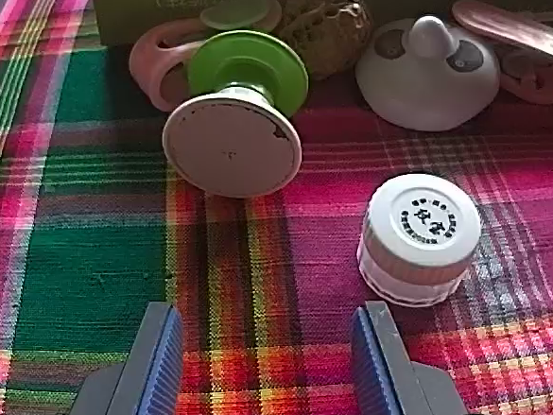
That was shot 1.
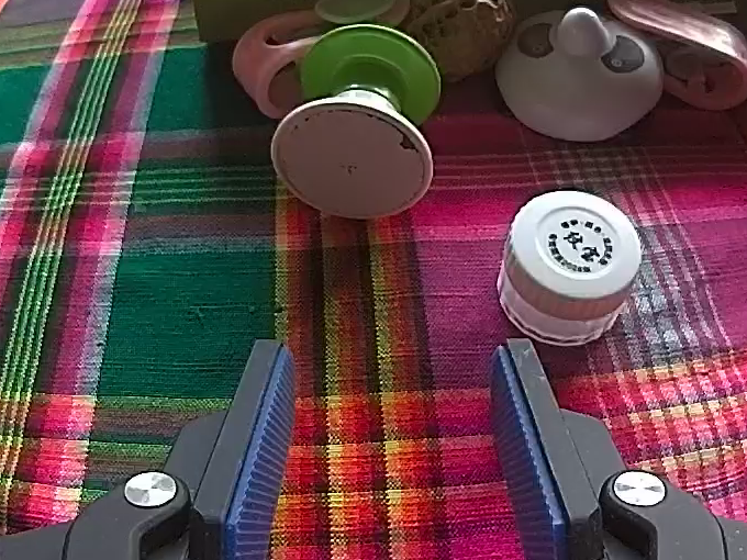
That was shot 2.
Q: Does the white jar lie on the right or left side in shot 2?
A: right
